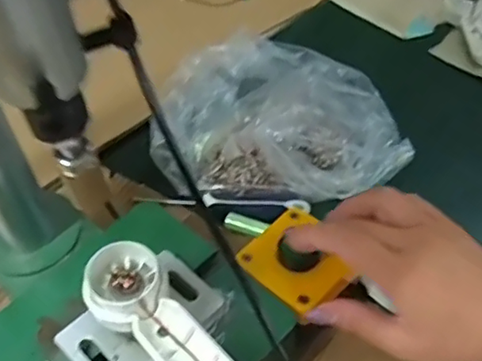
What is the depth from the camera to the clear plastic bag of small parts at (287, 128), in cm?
51.7
